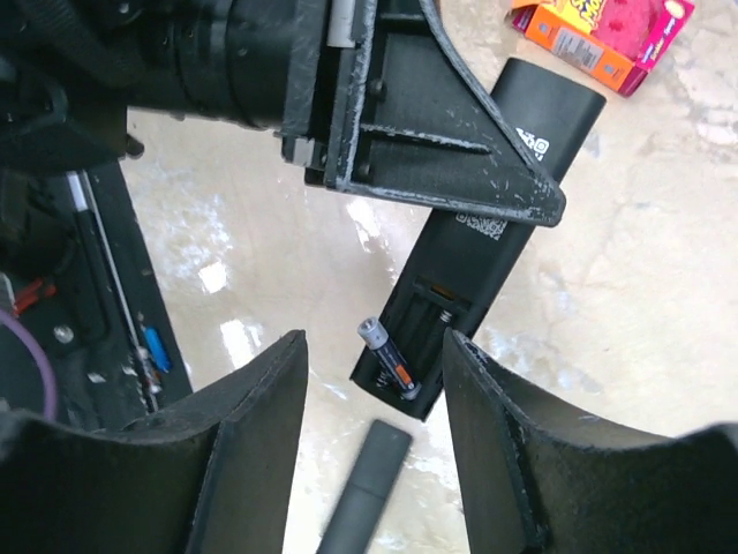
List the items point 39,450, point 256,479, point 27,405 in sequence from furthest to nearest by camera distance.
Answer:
1. point 27,405
2. point 256,479
3. point 39,450

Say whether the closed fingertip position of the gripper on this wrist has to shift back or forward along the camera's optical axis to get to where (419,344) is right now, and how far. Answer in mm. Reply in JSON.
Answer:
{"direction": "forward", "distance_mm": 43}

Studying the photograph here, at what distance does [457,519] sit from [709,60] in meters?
0.545

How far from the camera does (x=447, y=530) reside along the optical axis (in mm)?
377

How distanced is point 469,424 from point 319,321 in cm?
32.5

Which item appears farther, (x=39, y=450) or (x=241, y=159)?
(x=241, y=159)

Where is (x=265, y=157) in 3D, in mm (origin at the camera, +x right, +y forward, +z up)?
(-113, 456, 127)

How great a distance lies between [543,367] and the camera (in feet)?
1.344

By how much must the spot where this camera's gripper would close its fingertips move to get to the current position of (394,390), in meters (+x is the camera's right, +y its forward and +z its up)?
(0.009, 0.050, -0.029)

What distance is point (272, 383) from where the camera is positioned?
9.7 centimetres

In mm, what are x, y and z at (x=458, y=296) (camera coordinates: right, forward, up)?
(32, 183, -5)

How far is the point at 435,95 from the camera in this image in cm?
16.3

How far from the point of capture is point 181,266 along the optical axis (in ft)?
1.406

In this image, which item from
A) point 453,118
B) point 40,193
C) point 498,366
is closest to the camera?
point 498,366

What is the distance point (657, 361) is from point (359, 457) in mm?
284

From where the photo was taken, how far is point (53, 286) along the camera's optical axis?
1.338 feet

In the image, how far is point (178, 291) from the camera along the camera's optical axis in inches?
16.63

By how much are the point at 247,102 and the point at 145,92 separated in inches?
1.91

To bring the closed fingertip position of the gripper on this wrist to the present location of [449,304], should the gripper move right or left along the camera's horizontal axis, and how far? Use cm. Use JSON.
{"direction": "right", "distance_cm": 3.0}

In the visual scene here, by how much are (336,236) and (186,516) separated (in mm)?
385

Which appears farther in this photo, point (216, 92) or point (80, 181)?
point (80, 181)

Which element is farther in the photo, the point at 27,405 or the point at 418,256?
the point at 27,405

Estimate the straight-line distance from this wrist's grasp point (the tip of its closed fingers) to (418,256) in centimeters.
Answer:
5.0

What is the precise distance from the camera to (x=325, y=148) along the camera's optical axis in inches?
6.40

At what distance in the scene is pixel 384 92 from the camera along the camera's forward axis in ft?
0.540

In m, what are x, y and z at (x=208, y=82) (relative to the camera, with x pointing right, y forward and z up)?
(-0.068, 0.179, 0.080)

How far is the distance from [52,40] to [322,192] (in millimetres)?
283
